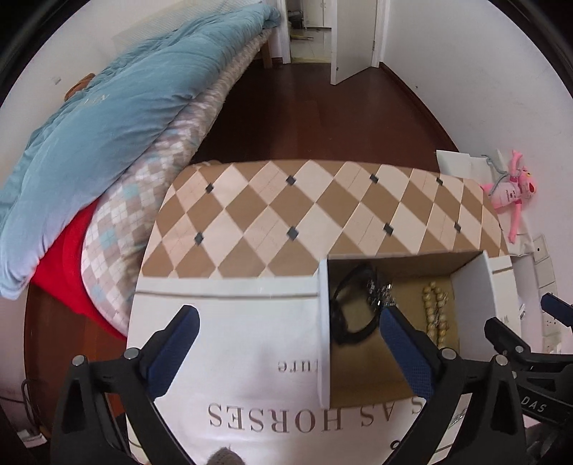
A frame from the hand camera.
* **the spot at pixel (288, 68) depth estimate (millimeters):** 1515
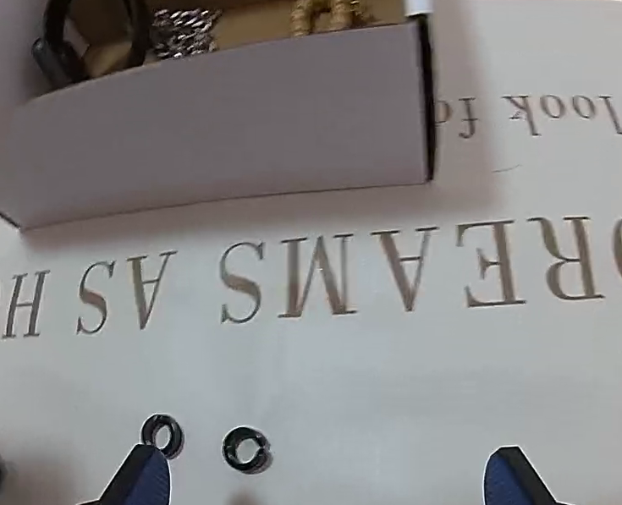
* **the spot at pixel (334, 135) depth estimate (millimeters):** 153
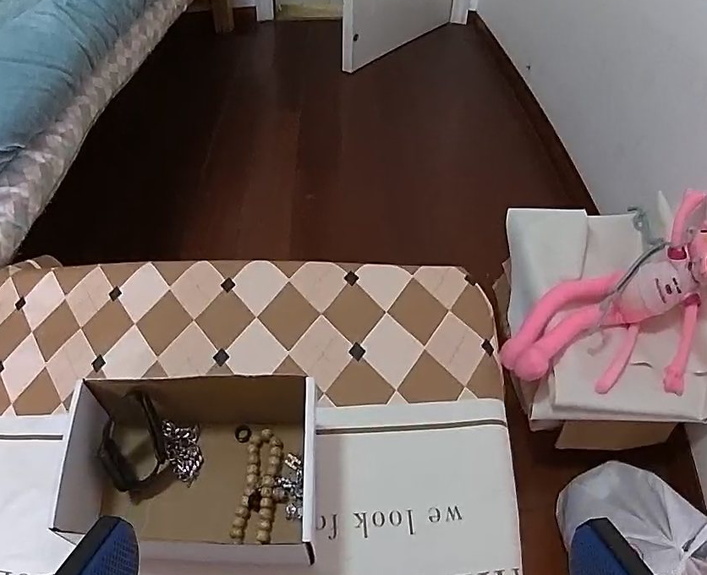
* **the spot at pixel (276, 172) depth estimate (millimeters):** 1364
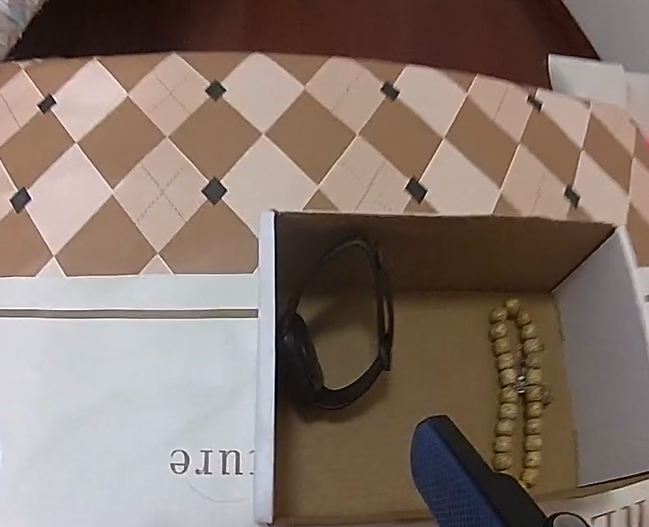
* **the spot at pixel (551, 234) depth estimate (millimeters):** 227
